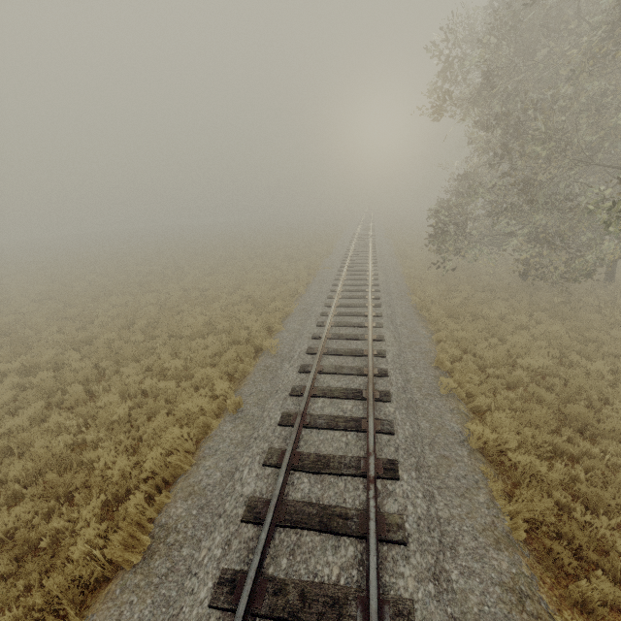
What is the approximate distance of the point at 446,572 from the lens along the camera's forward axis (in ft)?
13.8

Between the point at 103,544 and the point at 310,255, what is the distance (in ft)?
77.9

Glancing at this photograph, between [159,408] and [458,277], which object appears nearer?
[159,408]

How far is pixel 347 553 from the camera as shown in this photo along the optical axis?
4379 mm

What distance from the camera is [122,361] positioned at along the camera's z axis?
34.7 ft

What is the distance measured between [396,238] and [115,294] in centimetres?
2676

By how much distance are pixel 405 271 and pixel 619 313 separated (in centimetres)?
994

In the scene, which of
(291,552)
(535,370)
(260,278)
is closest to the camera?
(291,552)

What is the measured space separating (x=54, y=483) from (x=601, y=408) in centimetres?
1209

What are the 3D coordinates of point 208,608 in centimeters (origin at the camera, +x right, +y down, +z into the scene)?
(-128, 372, 387)

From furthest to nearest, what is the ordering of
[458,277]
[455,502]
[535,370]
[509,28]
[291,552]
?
[458,277] → [509,28] → [535,370] → [455,502] → [291,552]

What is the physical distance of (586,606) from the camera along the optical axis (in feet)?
13.6

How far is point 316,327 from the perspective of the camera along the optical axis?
1173cm

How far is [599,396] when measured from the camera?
7875mm

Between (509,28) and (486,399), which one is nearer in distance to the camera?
(486,399)

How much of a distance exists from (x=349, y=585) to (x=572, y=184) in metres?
18.6

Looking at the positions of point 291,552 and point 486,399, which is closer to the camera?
point 291,552

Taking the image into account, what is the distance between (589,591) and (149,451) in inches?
301

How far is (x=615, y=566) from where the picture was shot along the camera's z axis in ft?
14.6

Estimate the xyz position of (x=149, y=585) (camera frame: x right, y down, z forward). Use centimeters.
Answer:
(-221, 378, 427)

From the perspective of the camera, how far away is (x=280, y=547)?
4496 mm

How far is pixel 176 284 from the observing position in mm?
19484
